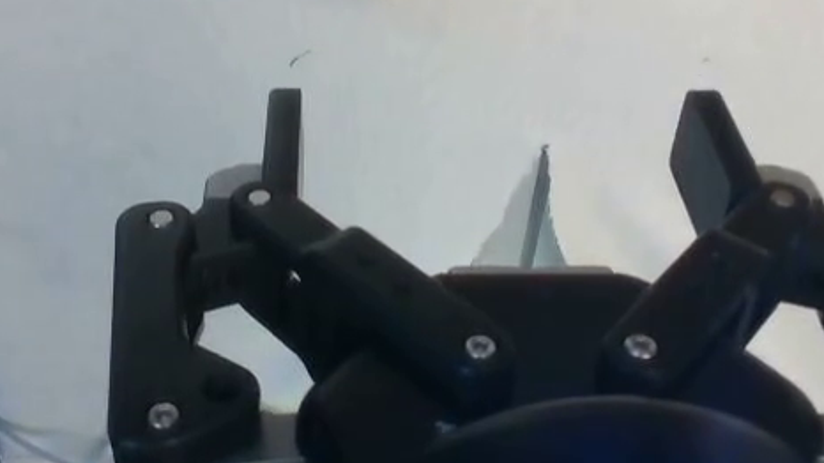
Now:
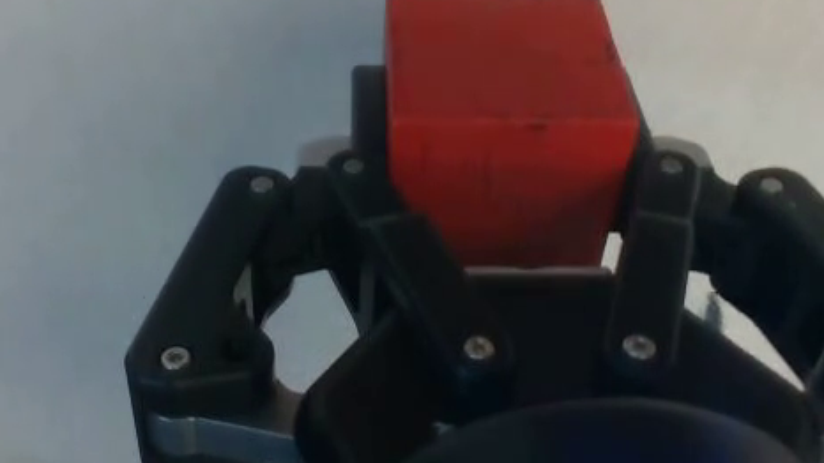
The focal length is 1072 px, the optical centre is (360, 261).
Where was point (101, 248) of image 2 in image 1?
[122, 79]
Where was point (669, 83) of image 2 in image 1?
out of view
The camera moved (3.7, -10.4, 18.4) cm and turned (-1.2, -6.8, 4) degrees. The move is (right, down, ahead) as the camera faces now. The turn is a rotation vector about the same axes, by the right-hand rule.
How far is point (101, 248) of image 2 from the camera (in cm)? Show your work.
Same point in image 1: (122, 79)
Lens distortion: small
Corrected for the turn = (122, 79) rotated by (1.2, 6.8, -4) degrees = (239, 72)
Shift in y = 72 − 248 = -176 px
Pixels from centre = 72 − 261 = -189 px
Depth = (focal length × move down − pixels from centre × move ahead) / shift = (1072 × (-10.4) − (-189) × 18.4) / (-176) = (-11148.8 − (-3477.6)) / (-176) = -7671.2 / (-176) = 43.6 cm
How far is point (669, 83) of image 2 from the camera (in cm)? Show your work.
Same point in image 1: out of view, so can't triangulate
Estimated depth ≈ 36.7 cm
